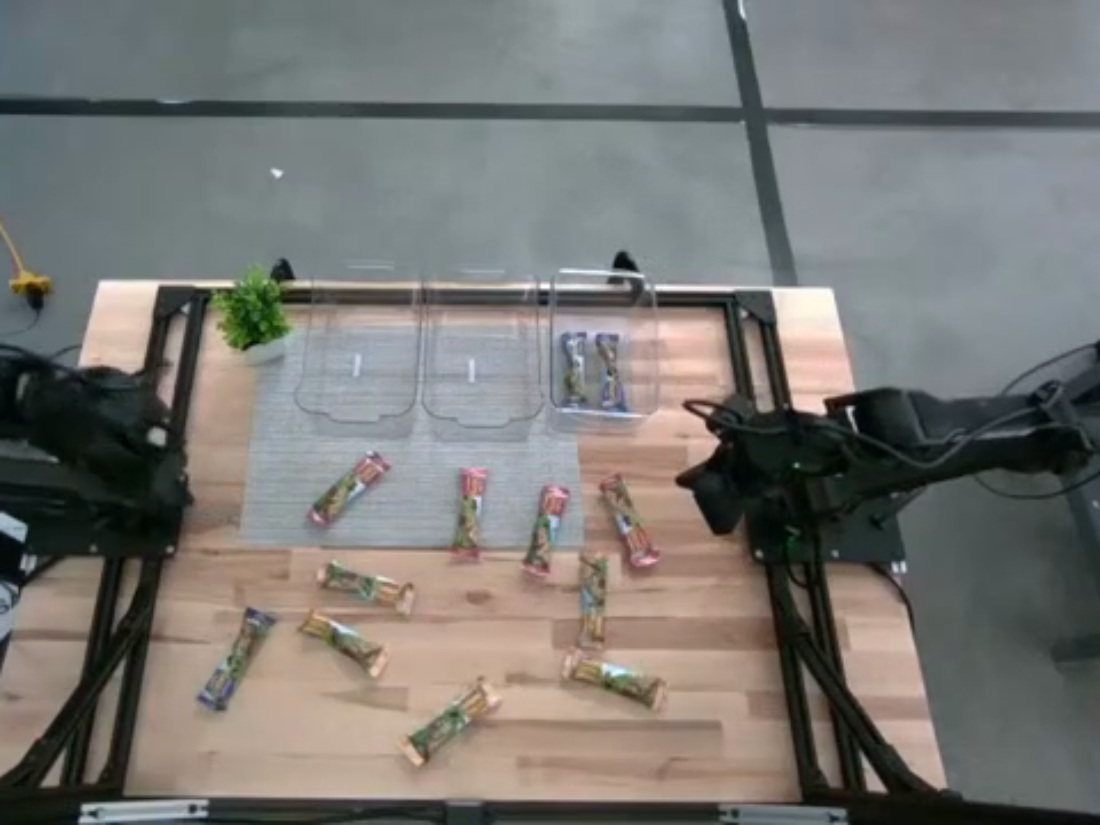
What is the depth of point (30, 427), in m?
0.67
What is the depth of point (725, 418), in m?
0.80
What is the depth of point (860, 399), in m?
0.73
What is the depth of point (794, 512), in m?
0.92
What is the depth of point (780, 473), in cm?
78.3
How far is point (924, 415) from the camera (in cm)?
70.6
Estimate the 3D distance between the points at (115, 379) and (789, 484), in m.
0.70
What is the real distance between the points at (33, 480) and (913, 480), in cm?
104.4
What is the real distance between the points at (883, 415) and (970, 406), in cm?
10.0
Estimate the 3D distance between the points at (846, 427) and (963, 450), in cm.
23.7
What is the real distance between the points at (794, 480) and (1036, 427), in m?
0.23
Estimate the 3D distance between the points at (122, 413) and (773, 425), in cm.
62.9
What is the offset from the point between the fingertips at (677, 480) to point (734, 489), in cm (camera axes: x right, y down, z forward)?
3.3, 0.1, -9.8
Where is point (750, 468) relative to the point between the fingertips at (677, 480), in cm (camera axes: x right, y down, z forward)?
4.9, -2.2, -10.2
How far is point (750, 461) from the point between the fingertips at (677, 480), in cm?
11.7
